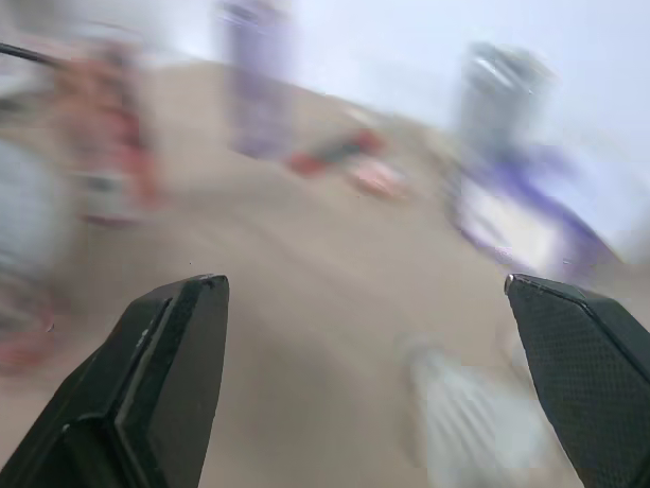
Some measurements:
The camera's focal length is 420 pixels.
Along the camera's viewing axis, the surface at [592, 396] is 7.0 centimeters out.
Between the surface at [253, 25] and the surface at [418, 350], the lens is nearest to the surface at [418, 350].
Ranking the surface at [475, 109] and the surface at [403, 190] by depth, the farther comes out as the surface at [403, 190].
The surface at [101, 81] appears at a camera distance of 29.8 centimeters.
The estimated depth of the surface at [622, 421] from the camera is 6.3 centimeters.
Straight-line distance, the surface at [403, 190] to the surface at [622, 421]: 37.7 centimeters.
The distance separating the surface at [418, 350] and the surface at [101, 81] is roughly 28.9 centimeters.
